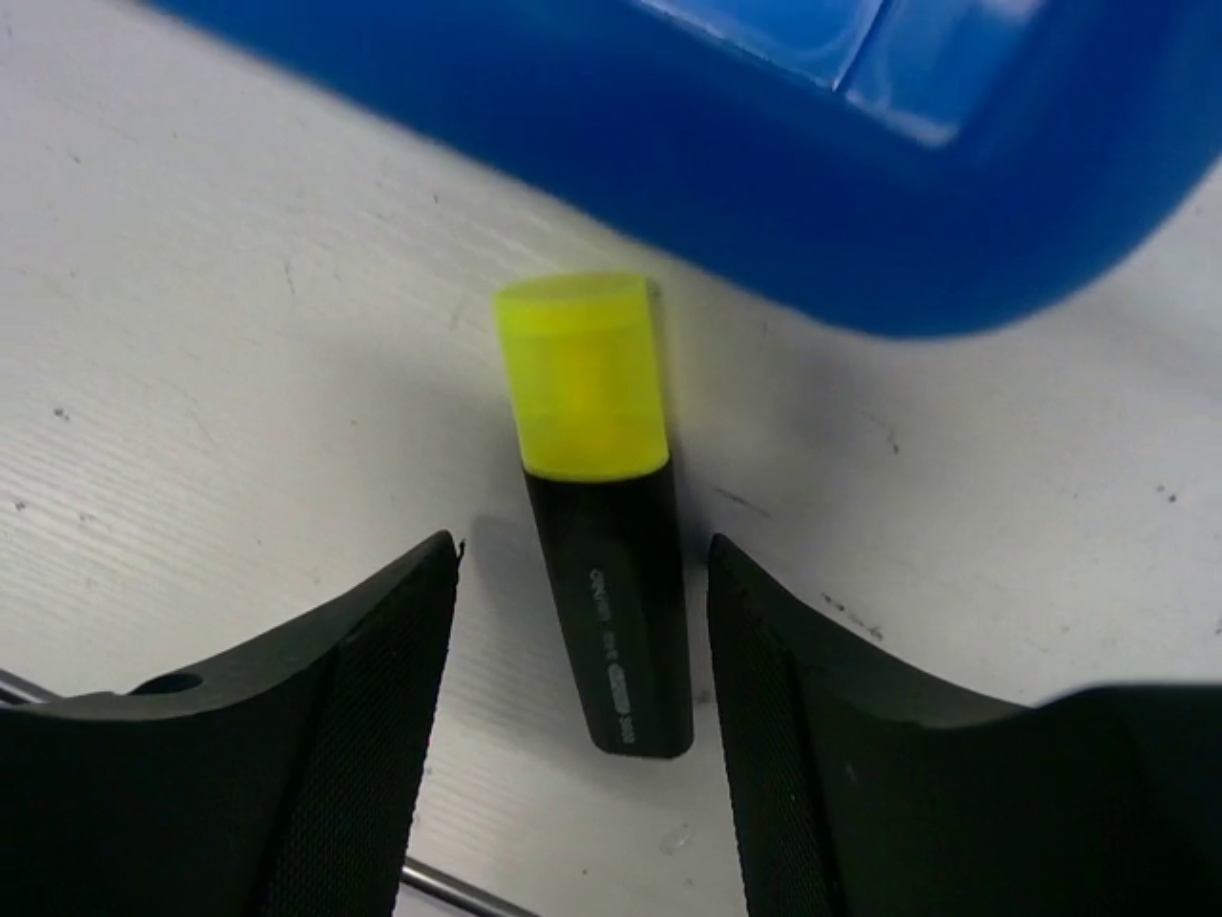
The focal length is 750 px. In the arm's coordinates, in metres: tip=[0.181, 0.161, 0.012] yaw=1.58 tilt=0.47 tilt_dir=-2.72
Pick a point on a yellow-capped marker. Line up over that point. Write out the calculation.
Yellow-capped marker: at (579, 348)
Going straight down, the gripper lands at: (579, 553)
Gap right in the picture: about 0.002 m
Gap up in the picture: about 0.046 m
Picture right, in the arm's axes = (cos(yaw), sin(yaw)) = (cos(1.58), sin(1.58)) = (-0.009, 1.000)
Picture up, in the arm's axes = (-sin(yaw), cos(yaw)) = (-1.000, -0.009)
Move = gap right * picture right + gap up * picture up = 0.002 * (-0.009, 1.000) + 0.046 * (-1.000, -0.009) = (-0.046, 0.002) m
Target = tip + move = (0.181, 0.161) + (-0.046, 0.002) = (0.135, 0.163) m
Distance to move = sqrt((-0.046)^2 + 0.002^2) = 0.046 m
Lined up before moving (within 0.02 m)? 0.046 >= 0.02, so no
